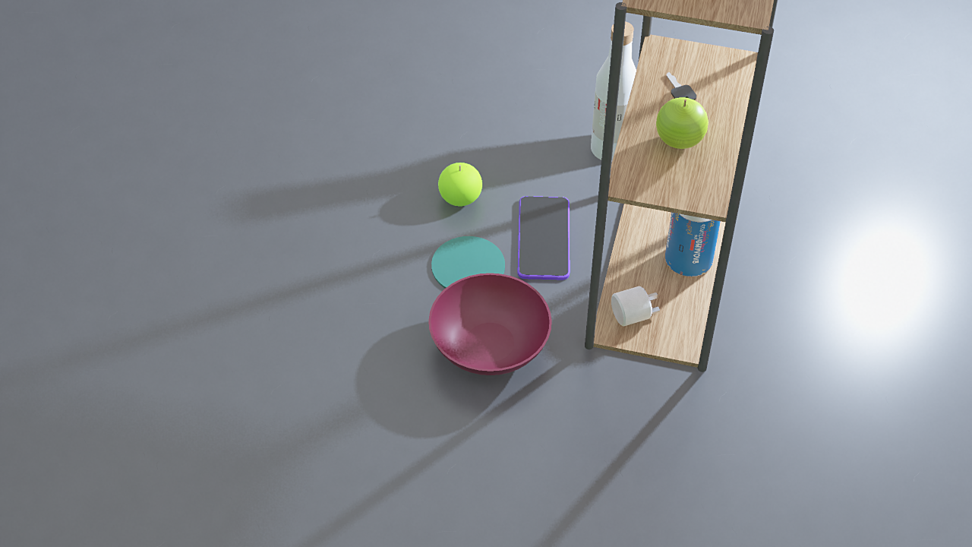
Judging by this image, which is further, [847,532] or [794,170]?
[794,170]

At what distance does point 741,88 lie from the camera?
6.221 ft

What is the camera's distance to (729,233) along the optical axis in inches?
69.74

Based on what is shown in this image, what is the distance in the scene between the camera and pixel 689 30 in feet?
7.89

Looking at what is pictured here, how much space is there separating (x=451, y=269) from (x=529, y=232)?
0.13 meters

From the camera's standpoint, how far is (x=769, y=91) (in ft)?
7.60

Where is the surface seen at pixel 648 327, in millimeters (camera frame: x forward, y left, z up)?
(2023, -216, -71)

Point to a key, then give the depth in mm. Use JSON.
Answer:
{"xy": [680, 89], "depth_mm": 1890}

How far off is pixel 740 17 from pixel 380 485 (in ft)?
2.39

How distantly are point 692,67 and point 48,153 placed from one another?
0.96 m

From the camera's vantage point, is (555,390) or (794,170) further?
(794,170)

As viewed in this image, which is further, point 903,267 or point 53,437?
point 903,267

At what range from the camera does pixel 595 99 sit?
215.6 cm

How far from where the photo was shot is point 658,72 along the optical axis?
75.34 inches

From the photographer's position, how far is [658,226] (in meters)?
2.13

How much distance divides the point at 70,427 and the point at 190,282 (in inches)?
10.44

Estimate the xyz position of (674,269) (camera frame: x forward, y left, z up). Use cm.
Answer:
(207.3, -25.7, 0.6)

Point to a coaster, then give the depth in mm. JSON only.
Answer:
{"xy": [465, 259], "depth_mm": 2100}

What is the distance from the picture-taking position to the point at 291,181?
219.7cm
